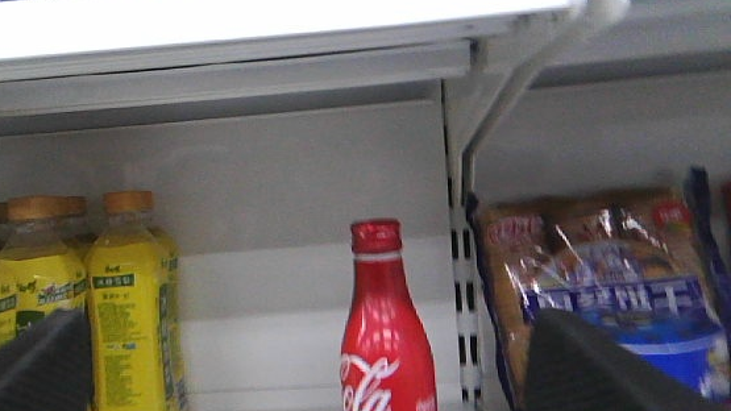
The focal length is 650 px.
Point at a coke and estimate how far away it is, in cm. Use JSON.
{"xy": [391, 378], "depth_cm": 35.0}
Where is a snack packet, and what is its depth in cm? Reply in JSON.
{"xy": [599, 293], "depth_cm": 52.3}
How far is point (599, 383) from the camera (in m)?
0.095
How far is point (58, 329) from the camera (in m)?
0.104
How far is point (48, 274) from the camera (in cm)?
47.2
